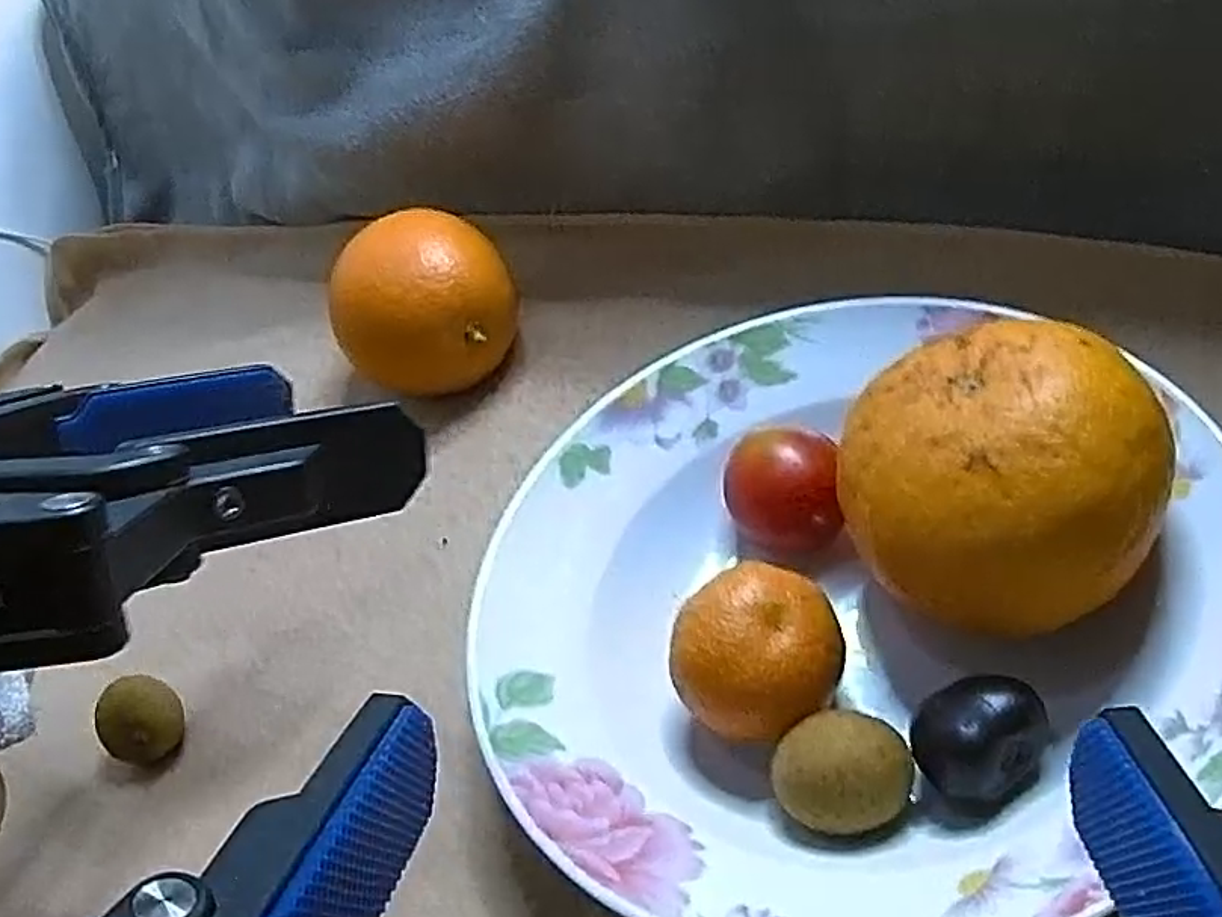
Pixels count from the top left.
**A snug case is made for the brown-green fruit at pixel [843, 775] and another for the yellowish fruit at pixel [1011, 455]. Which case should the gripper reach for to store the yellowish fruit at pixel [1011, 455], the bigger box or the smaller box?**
the bigger box

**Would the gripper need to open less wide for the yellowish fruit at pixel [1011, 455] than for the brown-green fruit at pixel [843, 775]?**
no

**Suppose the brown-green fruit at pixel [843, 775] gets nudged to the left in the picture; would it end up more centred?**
yes

